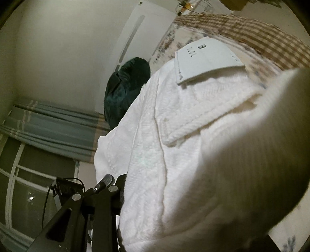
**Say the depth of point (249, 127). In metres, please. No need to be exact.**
approx. 0.06 m

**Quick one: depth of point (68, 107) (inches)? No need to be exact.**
approx. 70 in

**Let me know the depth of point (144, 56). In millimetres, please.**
approx. 1431 mm

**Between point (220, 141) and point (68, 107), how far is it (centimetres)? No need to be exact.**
approx. 231 cm

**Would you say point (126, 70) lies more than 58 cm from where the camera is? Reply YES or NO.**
YES

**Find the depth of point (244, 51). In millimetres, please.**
approx. 272 mm

